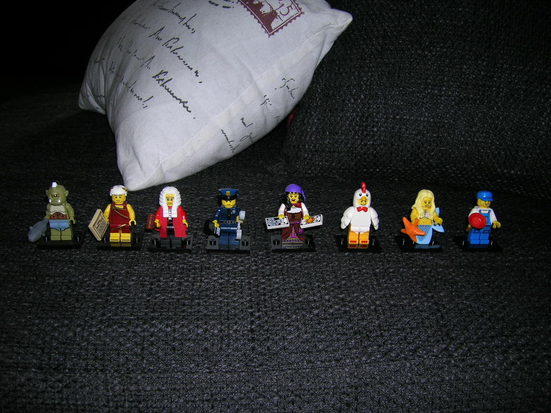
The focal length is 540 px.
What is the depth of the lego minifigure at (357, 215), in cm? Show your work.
Endpoints: (364, 182), (348, 248)
Real size ≈ 5.1 cm
Size in pixels = sqrt((364 - 348)^2 + (248 - 182)^2) = 68 px
Depth = focal length * real size / size in pixels = 540 * 5.1 / 68 = 40.5 cm
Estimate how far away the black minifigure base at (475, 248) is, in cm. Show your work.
Endpoints: (454, 242), (502, 248)
Real size ≈ 3.6 cm
Size in pixels = sqrt((502 - 454)^2 + (248 - 242)^2) = 48 px
Depth = focal length * real size / size in pixels = 540 * 3.6 / 48 = 40.5 cm
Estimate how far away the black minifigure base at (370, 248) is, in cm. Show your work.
Endpoints: (335, 243), (380, 245)
Real size ≈ 3.4 cm
Size in pixels = sqrt((380 - 335)^2 + (245 - 243)^2) = 45 px
Depth = focal length * real size / size in pixels = 540 * 3.4 / 45 = 40.8 cm
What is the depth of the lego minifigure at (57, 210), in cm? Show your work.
Endpoints: (54, 181), (54, 246)
Real size ≈ 4.7 cm
Size in pixels = 246 - 181 = 65 px
Depth = focal length * real size / size in pixels = 540 * 4.7 / 65 = 39.0 cm
